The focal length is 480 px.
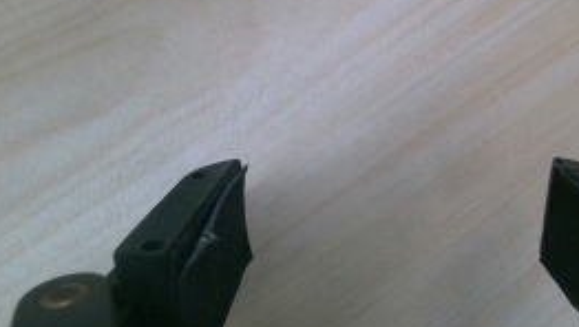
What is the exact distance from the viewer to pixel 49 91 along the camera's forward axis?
0.125 meters

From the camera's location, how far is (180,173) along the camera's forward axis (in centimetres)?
12.5

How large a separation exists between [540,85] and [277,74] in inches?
3.05

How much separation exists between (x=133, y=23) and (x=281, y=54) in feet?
0.126

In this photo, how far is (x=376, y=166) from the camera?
0.128 meters

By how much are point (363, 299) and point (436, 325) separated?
0.021 meters

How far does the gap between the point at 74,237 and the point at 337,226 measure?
0.063 metres

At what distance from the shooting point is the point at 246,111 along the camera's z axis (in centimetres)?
12.7

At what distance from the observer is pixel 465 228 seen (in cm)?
12.7

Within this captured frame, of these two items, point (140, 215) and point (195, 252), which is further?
point (140, 215)

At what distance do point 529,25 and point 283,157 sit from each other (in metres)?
0.084

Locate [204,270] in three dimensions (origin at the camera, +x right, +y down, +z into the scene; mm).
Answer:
(-13, 17, 77)

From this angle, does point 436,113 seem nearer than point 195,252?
No

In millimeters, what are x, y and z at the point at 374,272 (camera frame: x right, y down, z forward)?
(22, 29, 124)

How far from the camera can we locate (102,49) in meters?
0.127

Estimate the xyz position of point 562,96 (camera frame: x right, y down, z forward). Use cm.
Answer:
(8.2, -2.0, 13.4)

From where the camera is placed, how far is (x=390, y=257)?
0.125m

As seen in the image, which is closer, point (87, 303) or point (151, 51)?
point (87, 303)

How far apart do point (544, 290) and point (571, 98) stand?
0.188ft

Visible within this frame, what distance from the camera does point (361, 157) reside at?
0.419 ft

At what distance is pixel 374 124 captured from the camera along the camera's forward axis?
0.129m
